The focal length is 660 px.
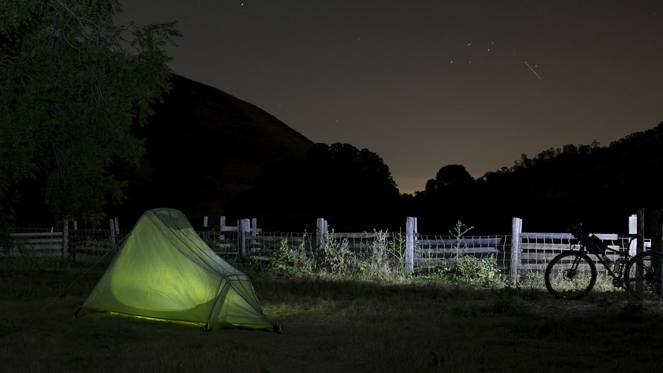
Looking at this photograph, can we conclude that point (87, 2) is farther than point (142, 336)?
Yes

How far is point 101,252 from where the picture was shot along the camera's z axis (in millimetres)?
22047

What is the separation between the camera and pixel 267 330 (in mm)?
9203

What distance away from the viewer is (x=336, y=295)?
12.6 m

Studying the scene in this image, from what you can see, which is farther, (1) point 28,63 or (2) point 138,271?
(1) point 28,63

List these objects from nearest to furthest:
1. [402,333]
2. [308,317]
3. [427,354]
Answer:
[427,354]
[402,333]
[308,317]

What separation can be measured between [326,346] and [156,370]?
2162 millimetres

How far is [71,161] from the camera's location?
44.5 feet

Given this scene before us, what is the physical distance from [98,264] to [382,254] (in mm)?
9414

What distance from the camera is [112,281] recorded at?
415 inches

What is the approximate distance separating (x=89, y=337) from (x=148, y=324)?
1315 millimetres

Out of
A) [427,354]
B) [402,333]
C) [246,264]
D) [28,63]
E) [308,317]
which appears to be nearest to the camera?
[427,354]

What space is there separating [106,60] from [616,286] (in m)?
10.8

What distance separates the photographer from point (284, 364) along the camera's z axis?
22.7 ft

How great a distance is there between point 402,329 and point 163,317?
142 inches

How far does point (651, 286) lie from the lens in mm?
12148

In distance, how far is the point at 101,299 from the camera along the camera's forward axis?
10.4 meters

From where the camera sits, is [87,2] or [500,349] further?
[87,2]

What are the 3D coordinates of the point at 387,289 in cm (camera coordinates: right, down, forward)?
(113, 209, 1344)

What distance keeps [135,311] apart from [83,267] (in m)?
10.4

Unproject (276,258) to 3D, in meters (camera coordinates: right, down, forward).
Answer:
(-1.40, 1.85, 17.05)

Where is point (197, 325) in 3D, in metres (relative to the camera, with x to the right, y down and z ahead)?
(-1.96, 2.03, 9.68)

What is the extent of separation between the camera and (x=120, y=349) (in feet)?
25.5
